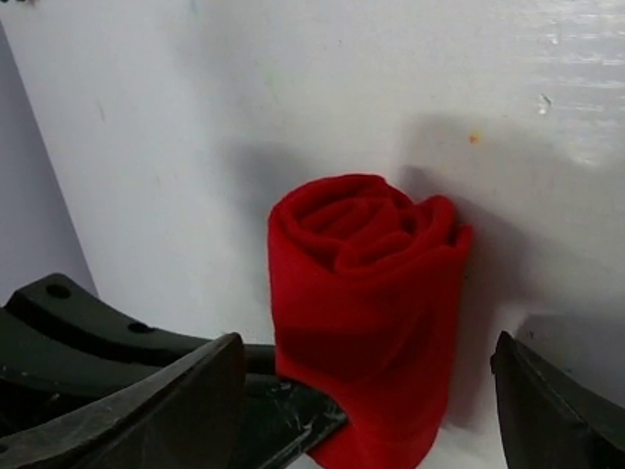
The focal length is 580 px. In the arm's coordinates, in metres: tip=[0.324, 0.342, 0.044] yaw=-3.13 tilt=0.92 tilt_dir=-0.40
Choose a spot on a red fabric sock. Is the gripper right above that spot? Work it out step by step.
Red fabric sock: at (365, 260)
Spot straight below the gripper: (451, 309)
Offset right in the picture ≈ 0.002 m
Offset up in the picture ≈ 0.028 m
Picture right, in the arm's axes = (cos(yaw), sin(yaw)) = (cos(-3.13), sin(-3.13)) = (-1.000, -0.012)
Picture up, in the arm's axes = (-sin(yaw), cos(yaw)) = (0.012, -1.000)
Move = offset right * picture right + offset up * picture up = 0.002 * (-1.000, -0.012) + 0.028 * (0.012, -1.000) = (-0.002, -0.028) m
Goal = tip + move = (0.324, 0.342) + (-0.002, -0.028) = (0.322, 0.314) m
Distance to move = sqrt((-0.002)^2 + (-0.028)^2) = 0.028 m
Lined up (within 0.02 m)? 0.028 >= 0.02, so no
